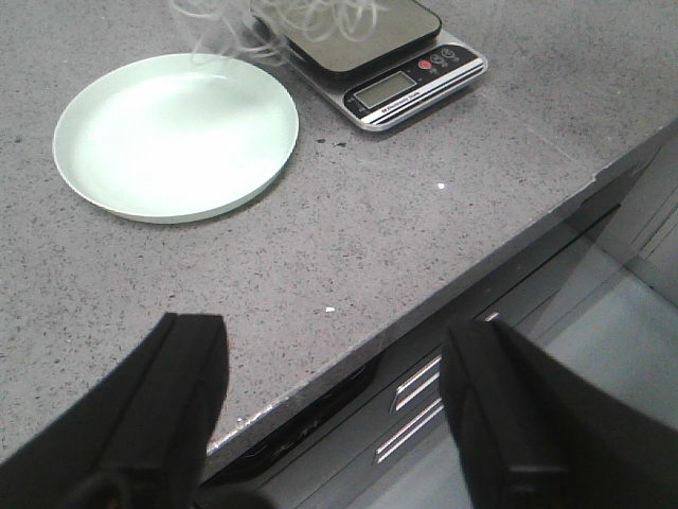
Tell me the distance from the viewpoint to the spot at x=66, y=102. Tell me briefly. Looks like 44.8 cm.
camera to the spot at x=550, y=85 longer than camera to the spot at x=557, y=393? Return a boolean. true
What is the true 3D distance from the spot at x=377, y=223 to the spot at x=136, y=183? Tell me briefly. roughly 18.1 cm
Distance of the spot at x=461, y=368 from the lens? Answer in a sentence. It's 9.6 cm away.
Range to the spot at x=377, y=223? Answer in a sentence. It's 37.6 cm away.
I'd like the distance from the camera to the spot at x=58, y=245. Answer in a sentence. The spot at x=58, y=245 sits about 35.6 cm away.
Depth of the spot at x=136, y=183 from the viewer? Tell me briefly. Around 38.7 cm.
